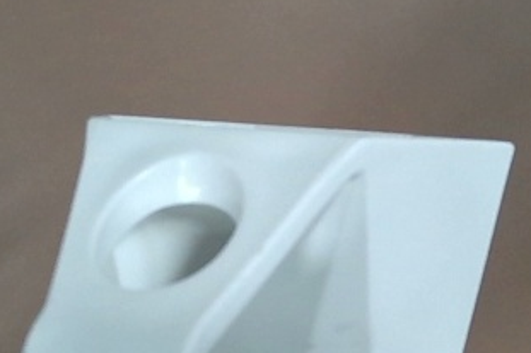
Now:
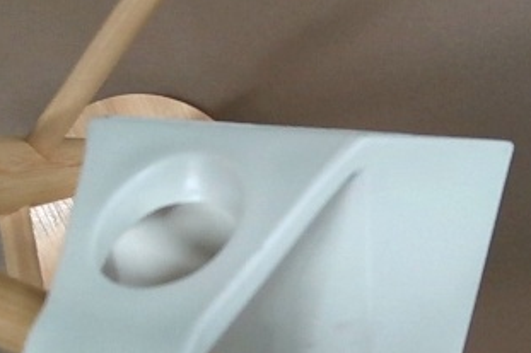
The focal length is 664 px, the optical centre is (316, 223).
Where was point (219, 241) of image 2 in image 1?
moved
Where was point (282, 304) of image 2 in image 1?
moved
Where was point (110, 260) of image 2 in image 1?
moved
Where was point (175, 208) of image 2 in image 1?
moved
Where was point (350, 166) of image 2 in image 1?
moved
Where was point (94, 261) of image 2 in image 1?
moved
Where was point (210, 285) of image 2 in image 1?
moved
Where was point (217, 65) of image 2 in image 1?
out of view
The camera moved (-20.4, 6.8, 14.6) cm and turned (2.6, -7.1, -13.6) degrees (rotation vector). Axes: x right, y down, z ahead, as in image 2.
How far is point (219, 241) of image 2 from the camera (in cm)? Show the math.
In image 1: it moved, so can't triangulate
Estimated depth ≈ 10.8 cm
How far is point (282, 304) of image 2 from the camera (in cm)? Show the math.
In image 1: it moved, so can't triangulate
Estimated depth ≈ 12.6 cm
